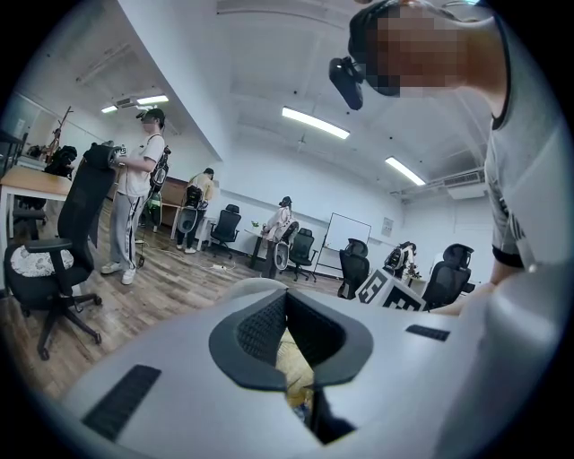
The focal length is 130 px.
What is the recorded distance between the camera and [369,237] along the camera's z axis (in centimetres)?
331.6

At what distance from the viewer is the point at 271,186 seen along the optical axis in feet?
9.99

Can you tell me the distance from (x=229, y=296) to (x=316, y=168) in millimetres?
3320

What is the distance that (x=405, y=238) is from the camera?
314.7 centimetres

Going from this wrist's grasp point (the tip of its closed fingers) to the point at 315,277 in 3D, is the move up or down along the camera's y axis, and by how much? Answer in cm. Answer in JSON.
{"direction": "down", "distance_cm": 107.8}

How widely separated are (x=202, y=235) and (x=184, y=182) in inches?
61.59

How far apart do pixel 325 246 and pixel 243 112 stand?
11.304 feet

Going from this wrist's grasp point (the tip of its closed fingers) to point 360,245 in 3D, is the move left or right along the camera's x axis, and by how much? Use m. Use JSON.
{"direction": "right", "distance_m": 0.725}

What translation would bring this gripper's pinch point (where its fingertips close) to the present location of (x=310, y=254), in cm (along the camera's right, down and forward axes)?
(60.8, 64.1, 300.5)

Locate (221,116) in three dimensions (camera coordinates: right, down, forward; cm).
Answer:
(-112.6, -191.8, 189.5)

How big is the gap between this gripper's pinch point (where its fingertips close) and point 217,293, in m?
1.67

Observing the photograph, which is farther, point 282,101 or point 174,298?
point 282,101

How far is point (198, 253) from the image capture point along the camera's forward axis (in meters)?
2.29

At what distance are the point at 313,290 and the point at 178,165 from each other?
4.21 m

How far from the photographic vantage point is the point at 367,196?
10.748 feet

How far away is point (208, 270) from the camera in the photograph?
71.98 inches

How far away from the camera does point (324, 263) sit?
10.052 ft

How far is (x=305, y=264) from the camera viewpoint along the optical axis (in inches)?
101.21

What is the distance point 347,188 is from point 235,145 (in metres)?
2.99

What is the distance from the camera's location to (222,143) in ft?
7.83

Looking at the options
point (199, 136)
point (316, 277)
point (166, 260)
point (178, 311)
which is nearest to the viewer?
point (178, 311)

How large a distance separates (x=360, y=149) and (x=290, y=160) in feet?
5.32

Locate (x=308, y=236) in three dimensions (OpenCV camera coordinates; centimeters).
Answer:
(51.8, 25.3, 295.5)

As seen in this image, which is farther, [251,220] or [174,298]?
[251,220]

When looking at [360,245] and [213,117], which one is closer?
[360,245]

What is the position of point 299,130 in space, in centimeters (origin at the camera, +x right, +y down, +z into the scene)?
(31.0, -202.0, 254.3)

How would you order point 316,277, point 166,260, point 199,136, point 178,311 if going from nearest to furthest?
point 178,311, point 166,260, point 199,136, point 316,277
